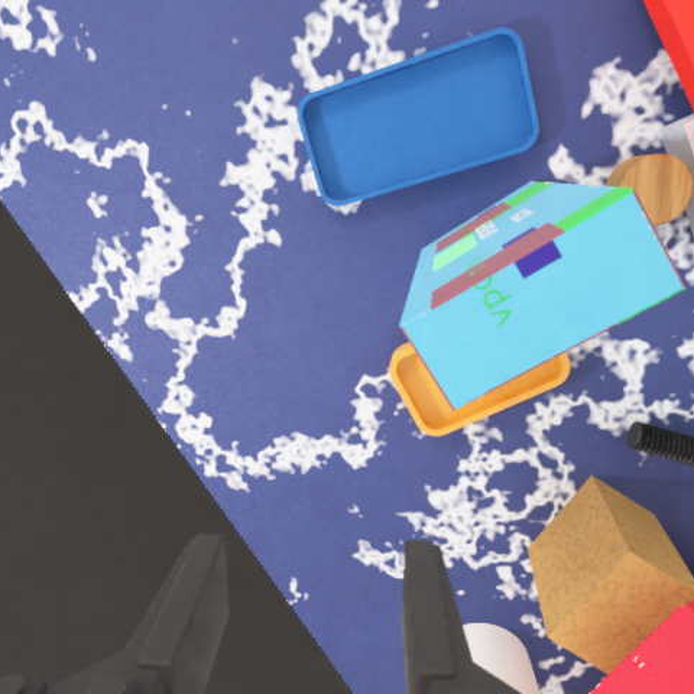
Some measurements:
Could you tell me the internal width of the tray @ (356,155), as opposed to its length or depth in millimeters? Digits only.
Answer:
52
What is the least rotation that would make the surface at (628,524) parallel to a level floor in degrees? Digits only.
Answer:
90
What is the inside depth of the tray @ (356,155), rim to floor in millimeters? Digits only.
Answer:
8
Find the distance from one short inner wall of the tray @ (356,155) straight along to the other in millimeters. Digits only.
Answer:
109
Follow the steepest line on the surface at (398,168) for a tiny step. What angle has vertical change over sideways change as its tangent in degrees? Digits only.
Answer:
0
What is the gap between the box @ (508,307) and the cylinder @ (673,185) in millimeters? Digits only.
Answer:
26
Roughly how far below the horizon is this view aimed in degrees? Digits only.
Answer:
71
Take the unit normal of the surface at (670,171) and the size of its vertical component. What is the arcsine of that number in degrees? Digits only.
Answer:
90
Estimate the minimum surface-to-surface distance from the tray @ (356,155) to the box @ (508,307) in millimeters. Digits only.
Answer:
16
